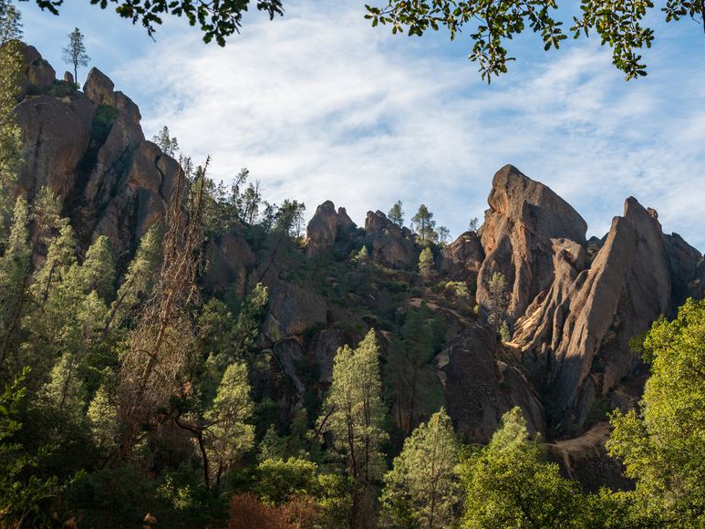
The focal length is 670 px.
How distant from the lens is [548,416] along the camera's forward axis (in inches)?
2563

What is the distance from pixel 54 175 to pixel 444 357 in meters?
46.4

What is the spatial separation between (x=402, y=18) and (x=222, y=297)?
2605 inches

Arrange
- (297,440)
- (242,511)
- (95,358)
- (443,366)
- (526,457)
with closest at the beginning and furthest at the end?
(526,457) < (242,511) < (95,358) < (297,440) < (443,366)

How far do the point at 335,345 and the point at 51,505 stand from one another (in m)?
44.9

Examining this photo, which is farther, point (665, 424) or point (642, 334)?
point (642, 334)

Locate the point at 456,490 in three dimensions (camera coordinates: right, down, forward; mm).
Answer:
(6076, 13154, 38674)

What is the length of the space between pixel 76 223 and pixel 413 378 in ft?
137

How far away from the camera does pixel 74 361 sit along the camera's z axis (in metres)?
42.5

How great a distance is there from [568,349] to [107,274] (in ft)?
153

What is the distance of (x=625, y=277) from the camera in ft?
248

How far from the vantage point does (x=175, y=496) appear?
23.4 meters

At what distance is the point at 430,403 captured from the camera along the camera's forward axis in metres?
56.4

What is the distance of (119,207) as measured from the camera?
77.9 m

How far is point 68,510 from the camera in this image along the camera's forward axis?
729 inches

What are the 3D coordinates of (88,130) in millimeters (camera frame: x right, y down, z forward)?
(-31186, -15880, 83432)

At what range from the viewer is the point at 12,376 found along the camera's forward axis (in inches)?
1255

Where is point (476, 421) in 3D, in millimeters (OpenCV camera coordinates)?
(11151, 14124, 59389)

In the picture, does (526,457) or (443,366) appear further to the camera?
(443,366)

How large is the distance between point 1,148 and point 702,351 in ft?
106

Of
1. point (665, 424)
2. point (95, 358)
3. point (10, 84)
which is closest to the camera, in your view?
point (665, 424)

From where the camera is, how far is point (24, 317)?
46.3m

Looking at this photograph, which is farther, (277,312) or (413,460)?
(277,312)
